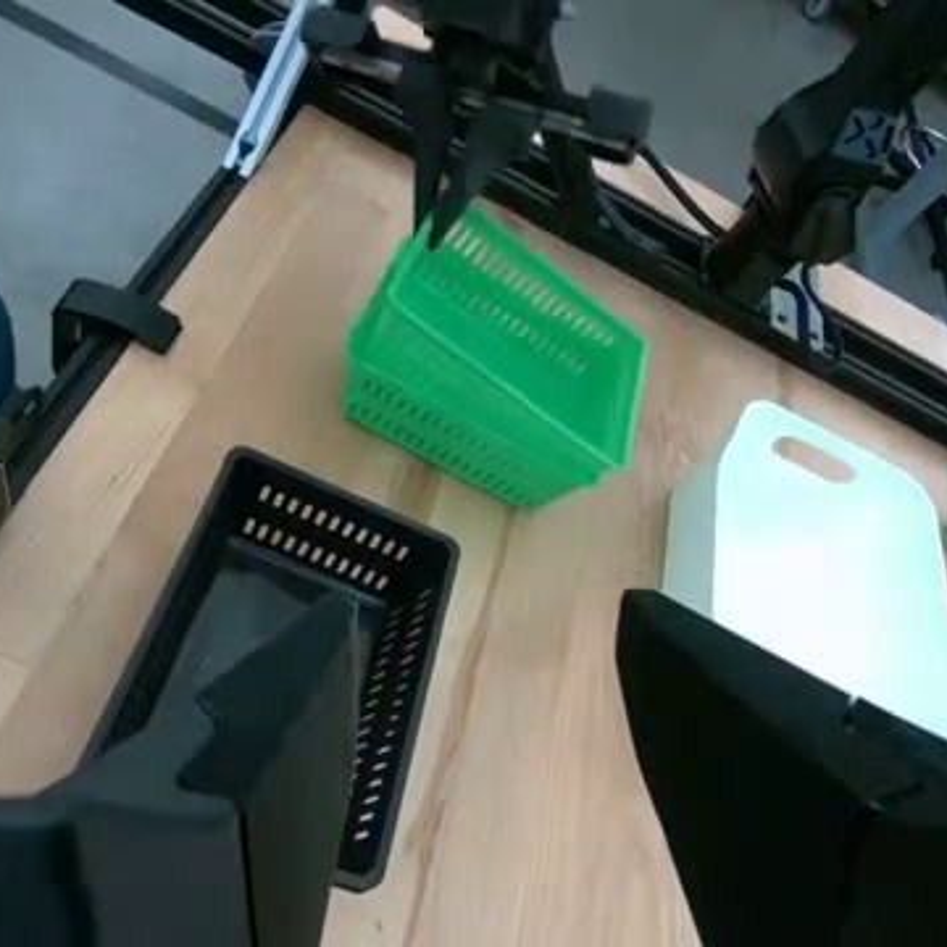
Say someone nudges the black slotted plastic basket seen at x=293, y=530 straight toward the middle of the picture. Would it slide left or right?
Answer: Right.
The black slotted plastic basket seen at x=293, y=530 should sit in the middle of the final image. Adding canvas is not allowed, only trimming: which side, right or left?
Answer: Right.
